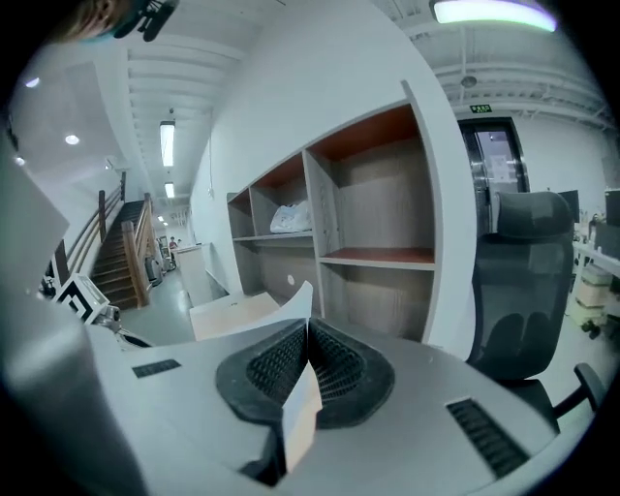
<question>Quick one: depth of pixel (x=415, y=146)? Measure in cm.</question>
<answer>25.1 cm</answer>
<question>Quick one: depth of pixel (x=223, y=274)? Measure in cm.</question>
<answer>175.1 cm</answer>
<question>Quick one: depth of pixel (x=195, y=152)? Measure in cm.</question>
<answer>210.0 cm</answer>
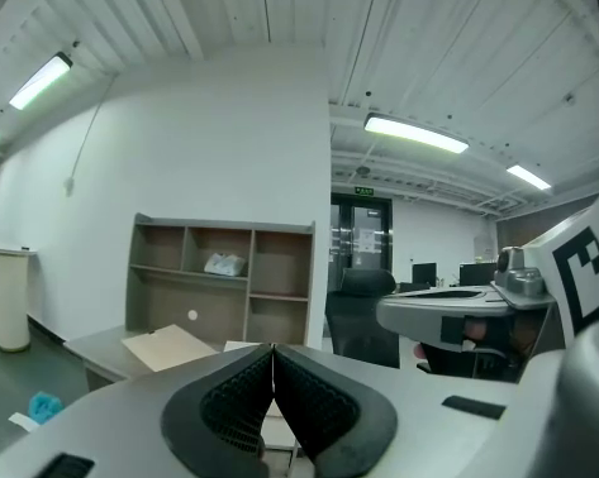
<question>Quick one: depth of the tan board @ (x=169, y=345)? Measure in cm.</question>
<answer>53.6 cm</answer>
<question>Quick one: depth of pixel (x=243, y=257)? Measure in cm.</question>
<answer>88.6 cm</answer>
<question>Quick one: depth of pixel (x=150, y=291)? Measure in cm.</question>
<answer>81.0 cm</answer>
